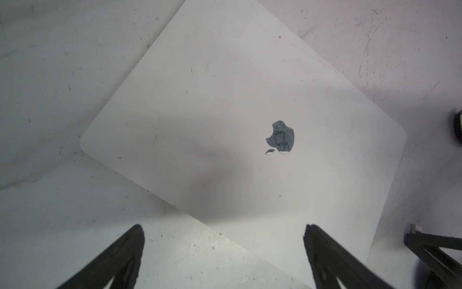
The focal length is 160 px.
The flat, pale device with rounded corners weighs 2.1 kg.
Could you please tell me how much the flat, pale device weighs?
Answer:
It weighs 2.1 kg.
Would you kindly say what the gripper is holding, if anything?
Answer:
The gripper doesn't appear to be holding anything.
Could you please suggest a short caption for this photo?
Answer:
Closed laptop lid on a pale marbled surface
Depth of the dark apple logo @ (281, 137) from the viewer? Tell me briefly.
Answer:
The depth is 169 mm.
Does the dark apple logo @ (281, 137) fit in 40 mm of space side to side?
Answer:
yes
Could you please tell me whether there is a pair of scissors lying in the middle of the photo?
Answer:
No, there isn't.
